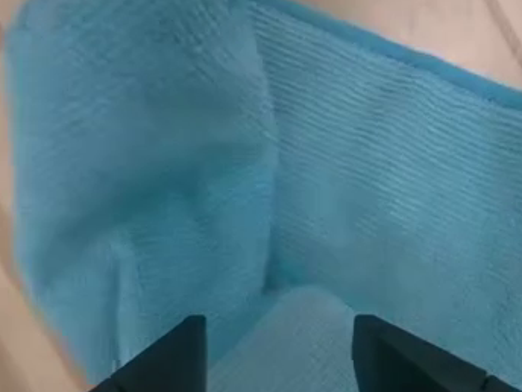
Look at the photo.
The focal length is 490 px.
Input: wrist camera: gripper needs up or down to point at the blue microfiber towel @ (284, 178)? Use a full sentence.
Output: To be aimed dead at the blue microfiber towel, I should move in my camera view up.
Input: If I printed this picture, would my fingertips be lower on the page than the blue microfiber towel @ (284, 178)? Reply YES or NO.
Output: YES.
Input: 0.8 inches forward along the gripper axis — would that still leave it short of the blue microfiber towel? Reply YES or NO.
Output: YES
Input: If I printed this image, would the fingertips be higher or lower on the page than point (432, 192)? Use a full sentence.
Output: In the image, the fingertips appear lower than point (432, 192).
